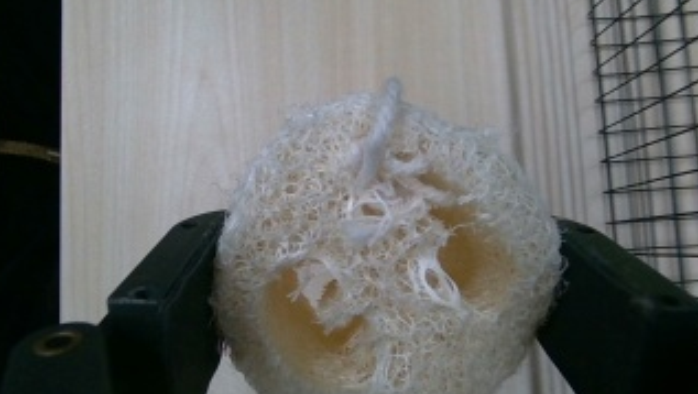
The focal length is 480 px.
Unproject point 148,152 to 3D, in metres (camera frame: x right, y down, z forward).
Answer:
(-0.094, -0.021, 0.220)

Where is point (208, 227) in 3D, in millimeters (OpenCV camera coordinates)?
(-25, 5, 84)

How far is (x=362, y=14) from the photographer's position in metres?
0.224

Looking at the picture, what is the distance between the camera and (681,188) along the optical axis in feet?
0.690

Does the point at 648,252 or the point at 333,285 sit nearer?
the point at 333,285

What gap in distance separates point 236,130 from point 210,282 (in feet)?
0.499

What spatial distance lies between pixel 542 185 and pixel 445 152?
0.536ft

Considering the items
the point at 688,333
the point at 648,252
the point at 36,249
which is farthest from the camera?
the point at 36,249

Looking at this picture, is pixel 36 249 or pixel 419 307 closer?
pixel 419 307

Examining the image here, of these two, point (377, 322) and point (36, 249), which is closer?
point (377, 322)

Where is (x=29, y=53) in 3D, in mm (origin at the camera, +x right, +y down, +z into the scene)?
(-227, -102, 332)

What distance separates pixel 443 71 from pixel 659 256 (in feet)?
0.402

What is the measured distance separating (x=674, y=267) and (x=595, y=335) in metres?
0.169

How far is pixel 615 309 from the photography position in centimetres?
6.9

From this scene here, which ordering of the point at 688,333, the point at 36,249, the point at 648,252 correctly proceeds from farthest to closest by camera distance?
the point at 36,249 → the point at 648,252 → the point at 688,333

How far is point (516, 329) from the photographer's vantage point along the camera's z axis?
72mm

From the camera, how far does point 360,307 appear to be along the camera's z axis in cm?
7.0

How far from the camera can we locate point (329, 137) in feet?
0.219

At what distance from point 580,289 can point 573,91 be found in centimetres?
16.6

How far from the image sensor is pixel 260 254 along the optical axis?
2.69 inches

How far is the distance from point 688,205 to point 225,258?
21.5 cm

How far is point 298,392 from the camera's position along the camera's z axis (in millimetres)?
72

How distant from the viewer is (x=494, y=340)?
0.234ft
